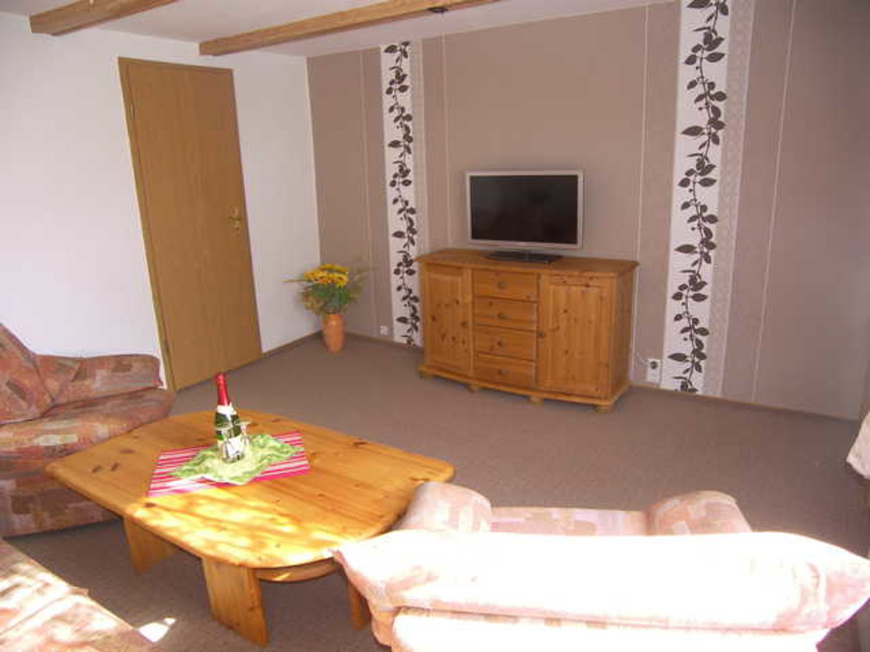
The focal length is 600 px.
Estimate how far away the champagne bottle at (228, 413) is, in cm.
199.7
